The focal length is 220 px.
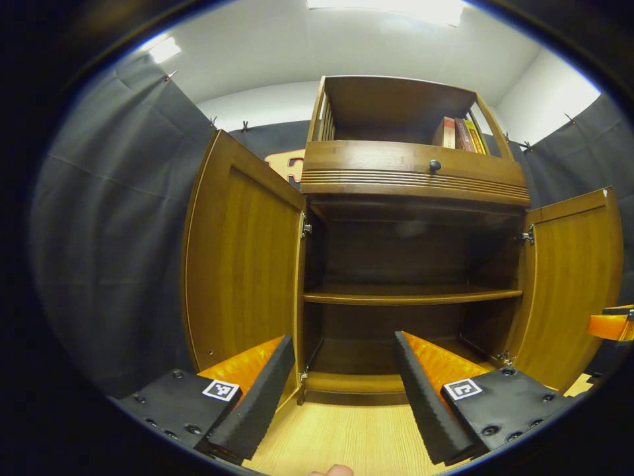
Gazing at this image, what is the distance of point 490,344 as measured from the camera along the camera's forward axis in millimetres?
398

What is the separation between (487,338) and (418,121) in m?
1.023

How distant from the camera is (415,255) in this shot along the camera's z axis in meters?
0.747

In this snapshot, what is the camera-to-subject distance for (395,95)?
1.987 feet

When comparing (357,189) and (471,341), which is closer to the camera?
(357,189)

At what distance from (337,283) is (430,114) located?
895mm

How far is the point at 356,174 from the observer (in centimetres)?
42.1

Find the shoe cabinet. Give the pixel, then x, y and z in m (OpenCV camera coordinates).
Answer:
(412,178), at (0.197, -0.143, 0.395)

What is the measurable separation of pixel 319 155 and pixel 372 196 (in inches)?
6.35

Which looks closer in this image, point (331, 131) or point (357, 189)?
point (357, 189)

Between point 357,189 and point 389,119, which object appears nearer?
point 357,189

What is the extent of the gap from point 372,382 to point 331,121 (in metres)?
1.089

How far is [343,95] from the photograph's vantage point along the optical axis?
26.12 inches

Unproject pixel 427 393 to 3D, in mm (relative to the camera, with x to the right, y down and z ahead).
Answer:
(46, 79, 60)

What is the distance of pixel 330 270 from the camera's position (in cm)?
81.4

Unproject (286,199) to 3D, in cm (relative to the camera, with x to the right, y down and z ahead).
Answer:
(-5.3, -7.4, 35.6)

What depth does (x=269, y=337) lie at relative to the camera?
29.1 centimetres

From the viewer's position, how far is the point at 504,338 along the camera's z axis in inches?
13.28
